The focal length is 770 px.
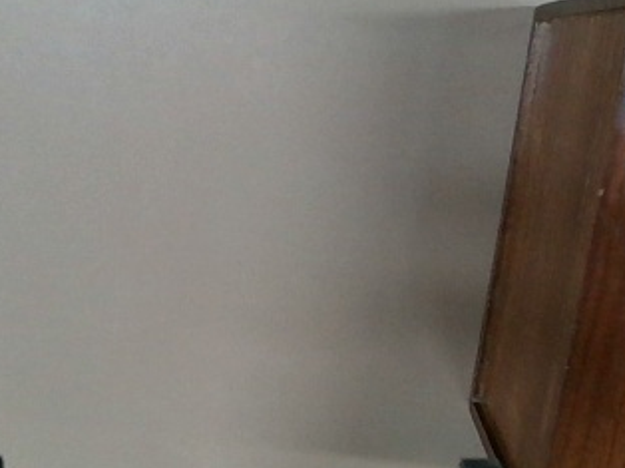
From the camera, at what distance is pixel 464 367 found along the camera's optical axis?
2.251 ft

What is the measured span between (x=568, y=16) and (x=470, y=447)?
381mm

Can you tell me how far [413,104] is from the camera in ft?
2.085

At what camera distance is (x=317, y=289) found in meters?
0.673

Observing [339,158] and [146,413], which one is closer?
[339,158]

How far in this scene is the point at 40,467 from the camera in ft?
2.355

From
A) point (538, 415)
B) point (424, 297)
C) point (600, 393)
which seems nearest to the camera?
point (600, 393)

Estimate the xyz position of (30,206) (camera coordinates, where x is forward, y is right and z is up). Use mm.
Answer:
(662, -246, 24)

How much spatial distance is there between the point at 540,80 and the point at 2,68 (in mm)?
437

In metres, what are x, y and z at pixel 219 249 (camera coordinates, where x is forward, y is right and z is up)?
(0.667, -0.081, -0.013)

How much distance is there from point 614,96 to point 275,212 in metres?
0.307

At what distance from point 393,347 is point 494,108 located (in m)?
0.222

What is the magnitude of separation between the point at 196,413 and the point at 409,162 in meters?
0.295

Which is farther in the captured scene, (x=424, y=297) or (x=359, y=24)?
(x=424, y=297)

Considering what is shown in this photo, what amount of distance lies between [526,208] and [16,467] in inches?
20.32

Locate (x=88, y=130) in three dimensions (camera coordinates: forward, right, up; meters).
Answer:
(0.646, -0.191, 0.088)

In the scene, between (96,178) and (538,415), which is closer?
(538,415)

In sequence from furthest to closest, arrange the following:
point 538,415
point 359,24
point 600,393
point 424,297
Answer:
point 424,297 > point 359,24 > point 538,415 > point 600,393

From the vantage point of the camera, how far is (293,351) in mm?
686

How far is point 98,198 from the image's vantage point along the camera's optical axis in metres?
0.659

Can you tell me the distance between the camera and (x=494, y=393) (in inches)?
24.49

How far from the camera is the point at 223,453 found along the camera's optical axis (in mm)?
710

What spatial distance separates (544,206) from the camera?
0.542m
